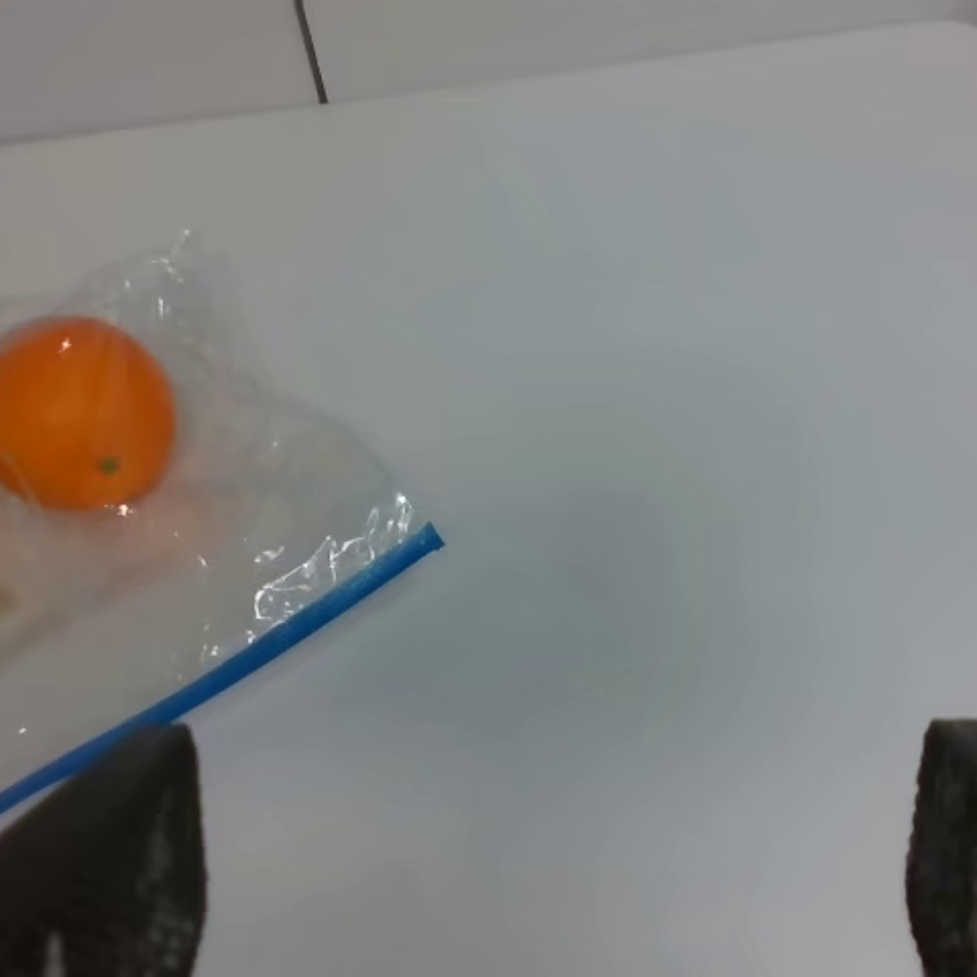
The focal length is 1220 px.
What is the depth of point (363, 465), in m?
0.476
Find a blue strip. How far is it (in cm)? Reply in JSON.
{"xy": [416, 548], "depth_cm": 44.2}
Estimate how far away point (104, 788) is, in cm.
10.4
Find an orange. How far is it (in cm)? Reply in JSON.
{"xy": [72, 401], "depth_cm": 46.2}
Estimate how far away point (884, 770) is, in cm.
36.5
